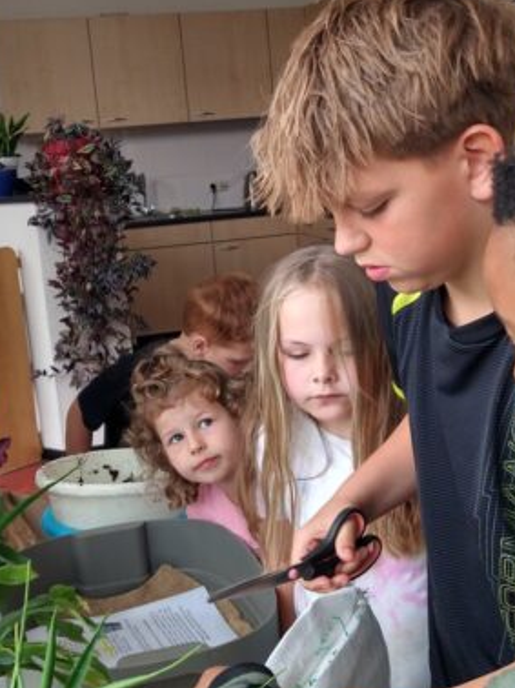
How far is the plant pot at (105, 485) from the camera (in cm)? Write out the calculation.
Endpoints: (46, 507), (159, 487)
Actual span ≈ 15.7 cm
Span in the image = sqrt((159 - 46)^2 + (507 - 487)^2) = 115 px
Focal length ≈ 1050 px
Depth = focal length * actual span / span in the image = 1050 * 15.7 / 115 = 143.3 cm
